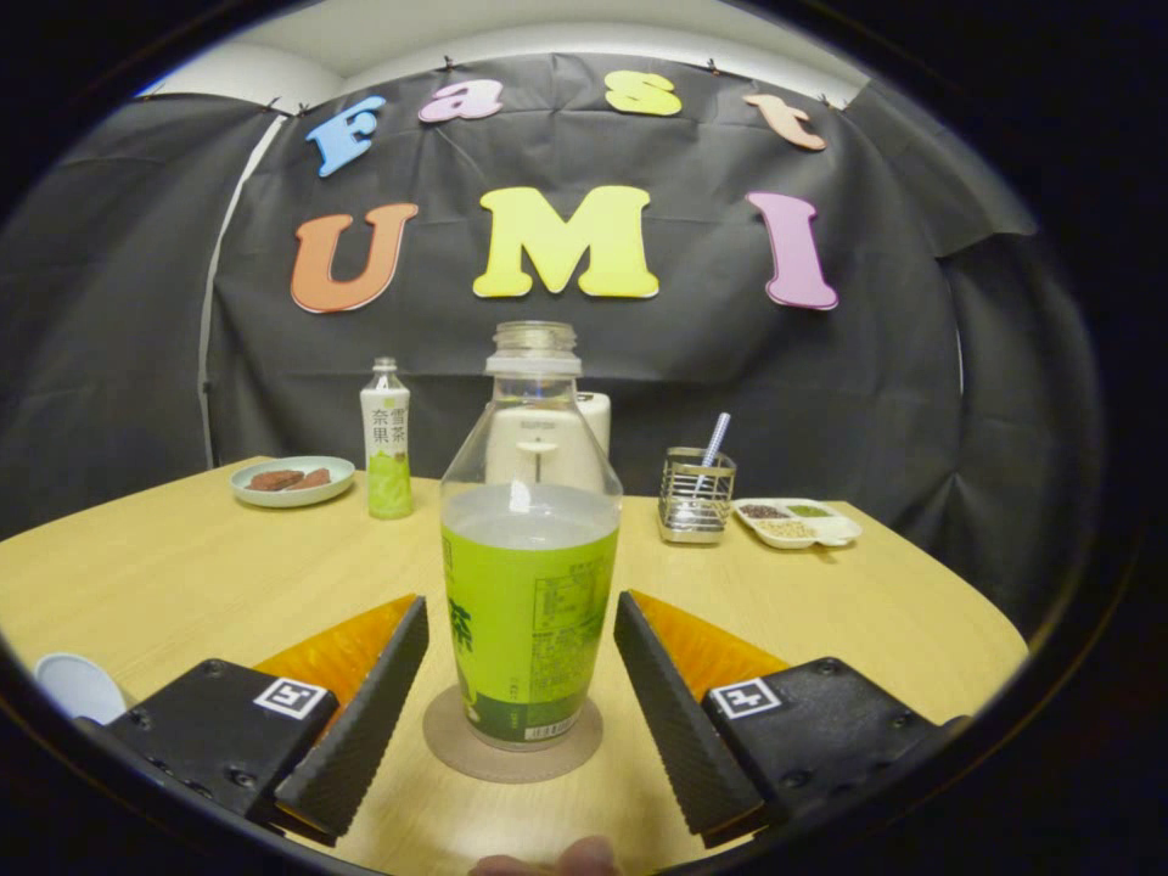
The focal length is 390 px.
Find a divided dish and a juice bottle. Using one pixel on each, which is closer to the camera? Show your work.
Divided dish: pixel (798, 521), depth ≈ 39.9 cm
Juice bottle: pixel (531, 573), depth ≈ 11.3 cm
Comparison: 11.3 < 39.9
Closer: juice bottle
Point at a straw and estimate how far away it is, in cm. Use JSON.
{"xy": [718, 437], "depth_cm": 44.9}
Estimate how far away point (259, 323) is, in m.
0.724
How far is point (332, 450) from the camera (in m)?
0.745
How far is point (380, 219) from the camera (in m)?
0.664
